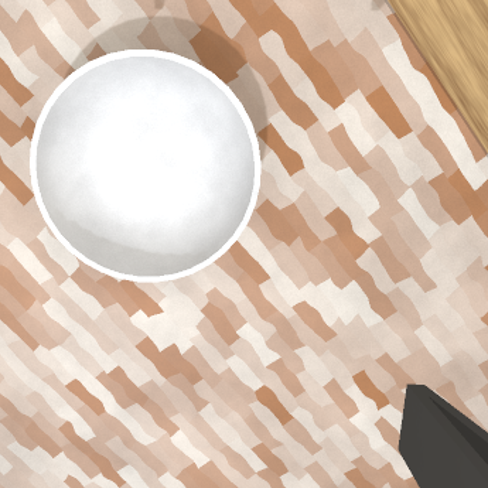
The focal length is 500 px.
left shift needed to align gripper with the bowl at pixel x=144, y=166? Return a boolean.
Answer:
true
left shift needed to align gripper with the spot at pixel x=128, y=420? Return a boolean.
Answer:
true
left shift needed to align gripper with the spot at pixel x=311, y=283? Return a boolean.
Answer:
false
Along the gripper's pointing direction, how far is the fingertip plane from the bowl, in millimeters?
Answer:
182 mm
